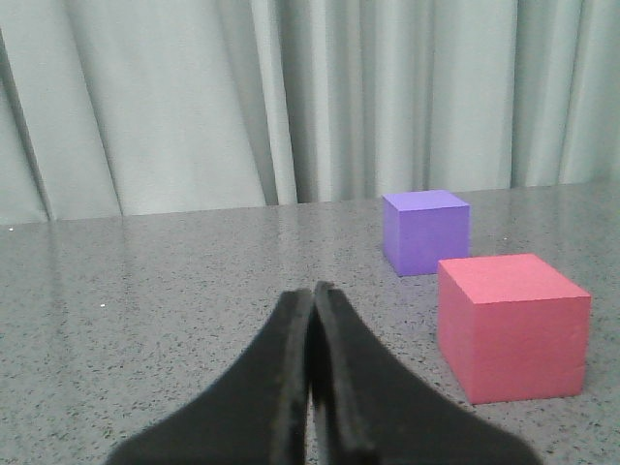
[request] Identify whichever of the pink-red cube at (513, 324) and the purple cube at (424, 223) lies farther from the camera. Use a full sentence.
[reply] Between the pink-red cube at (513, 324) and the purple cube at (424, 223), the greater distance from the camera belongs to the purple cube.
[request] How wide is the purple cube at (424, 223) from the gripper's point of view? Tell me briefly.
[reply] Width-wise, the purple cube at (424, 223) comes in at 0.076 m.
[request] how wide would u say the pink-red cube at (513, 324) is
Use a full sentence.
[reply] The breadth of the pink-red cube at (513, 324) is about 0.084 m.
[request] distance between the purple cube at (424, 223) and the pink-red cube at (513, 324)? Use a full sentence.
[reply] The estimated distance from the pink-red cube at (513, 324) to the purple cube at (424, 223) is 0.167 m.
